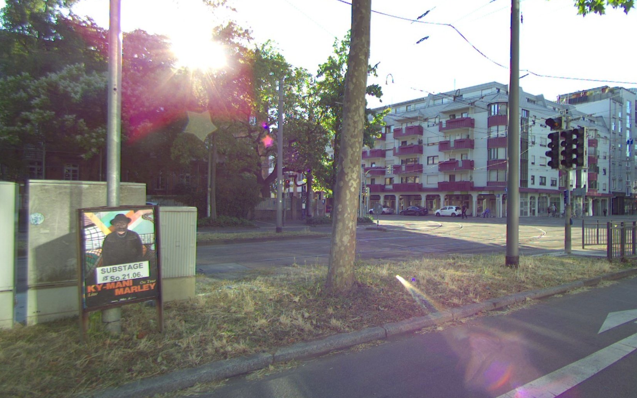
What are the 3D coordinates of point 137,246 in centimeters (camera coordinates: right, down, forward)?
(-169, 43, 368)

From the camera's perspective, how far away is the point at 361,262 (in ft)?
27.8

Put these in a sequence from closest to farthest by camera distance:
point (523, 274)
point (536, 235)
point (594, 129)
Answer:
point (523, 274) < point (536, 235) < point (594, 129)

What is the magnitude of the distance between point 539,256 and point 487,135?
4474cm

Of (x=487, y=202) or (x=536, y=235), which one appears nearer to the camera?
(x=536, y=235)

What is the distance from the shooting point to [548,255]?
907cm

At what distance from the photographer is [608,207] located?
74849 millimetres

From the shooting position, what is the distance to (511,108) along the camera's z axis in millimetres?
7689

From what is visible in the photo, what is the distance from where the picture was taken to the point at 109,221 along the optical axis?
141 inches

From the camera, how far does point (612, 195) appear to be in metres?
74.5

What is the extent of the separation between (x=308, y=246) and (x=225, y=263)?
12.6 ft

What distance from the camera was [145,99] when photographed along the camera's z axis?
20728 millimetres

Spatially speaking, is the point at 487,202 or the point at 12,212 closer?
the point at 12,212

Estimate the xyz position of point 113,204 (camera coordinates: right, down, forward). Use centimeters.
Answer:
(-205, 5, 394)

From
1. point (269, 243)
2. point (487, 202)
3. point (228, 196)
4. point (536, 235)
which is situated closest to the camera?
point (269, 243)

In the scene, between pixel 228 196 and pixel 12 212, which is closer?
pixel 12 212

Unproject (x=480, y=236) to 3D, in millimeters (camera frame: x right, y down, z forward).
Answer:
(7244, 1611, 16687)

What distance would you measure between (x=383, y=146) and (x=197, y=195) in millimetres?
41906

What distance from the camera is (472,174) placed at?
5132cm

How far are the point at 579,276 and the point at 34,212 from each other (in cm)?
839

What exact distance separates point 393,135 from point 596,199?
40010 millimetres

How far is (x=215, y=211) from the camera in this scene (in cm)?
2815

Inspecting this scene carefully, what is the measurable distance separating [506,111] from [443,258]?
10.9ft
